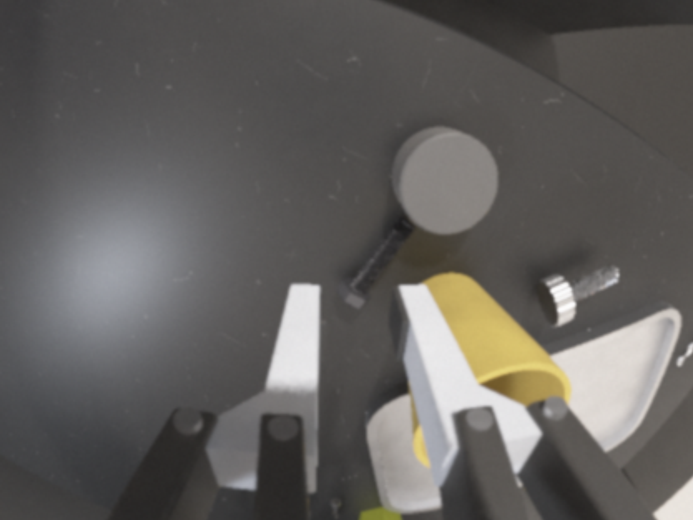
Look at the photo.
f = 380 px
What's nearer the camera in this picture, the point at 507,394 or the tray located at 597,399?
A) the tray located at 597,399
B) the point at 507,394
B

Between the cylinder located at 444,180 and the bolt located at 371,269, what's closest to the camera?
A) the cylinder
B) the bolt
A

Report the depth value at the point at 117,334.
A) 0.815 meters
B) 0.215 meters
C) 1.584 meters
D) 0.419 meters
B

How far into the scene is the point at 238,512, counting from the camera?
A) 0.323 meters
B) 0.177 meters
A

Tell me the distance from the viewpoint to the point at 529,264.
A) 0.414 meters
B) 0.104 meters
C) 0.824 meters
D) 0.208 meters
D

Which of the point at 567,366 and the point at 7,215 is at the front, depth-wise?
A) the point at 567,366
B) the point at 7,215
B

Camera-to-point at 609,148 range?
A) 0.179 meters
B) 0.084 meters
A

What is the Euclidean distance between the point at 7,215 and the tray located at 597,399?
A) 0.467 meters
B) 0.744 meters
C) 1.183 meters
A

